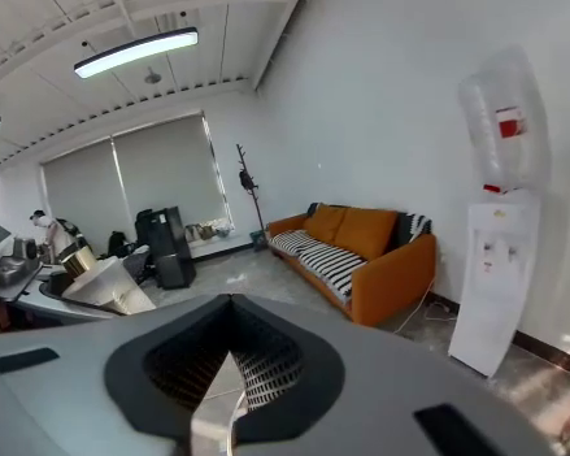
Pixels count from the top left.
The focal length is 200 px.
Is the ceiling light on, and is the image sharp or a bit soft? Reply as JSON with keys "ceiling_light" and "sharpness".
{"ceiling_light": "on", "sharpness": "a bit soft"}
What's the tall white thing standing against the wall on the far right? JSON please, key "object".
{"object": "water dispenser"}
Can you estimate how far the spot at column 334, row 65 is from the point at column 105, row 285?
approx. 2.04 m
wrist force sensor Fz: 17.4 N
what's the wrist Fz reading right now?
17.4 N
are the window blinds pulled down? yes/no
Yes, they're down.
